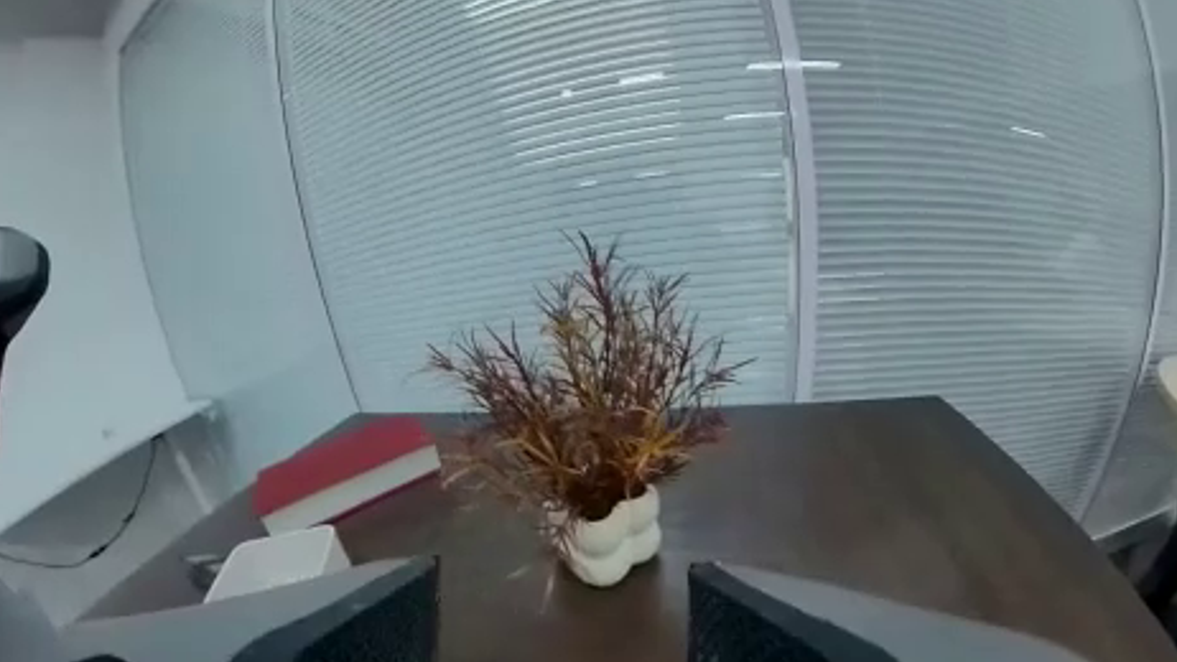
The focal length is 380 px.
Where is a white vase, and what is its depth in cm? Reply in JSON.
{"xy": [599, 530], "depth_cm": 29.4}
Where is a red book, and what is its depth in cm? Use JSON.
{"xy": [350, 472], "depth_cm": 48.1}
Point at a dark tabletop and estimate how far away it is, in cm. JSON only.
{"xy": [892, 482], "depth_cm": 35.4}
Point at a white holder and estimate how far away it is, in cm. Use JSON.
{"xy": [273, 558], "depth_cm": 33.5}
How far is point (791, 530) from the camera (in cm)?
33.5
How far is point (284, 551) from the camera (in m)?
0.336
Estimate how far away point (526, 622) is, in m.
0.294
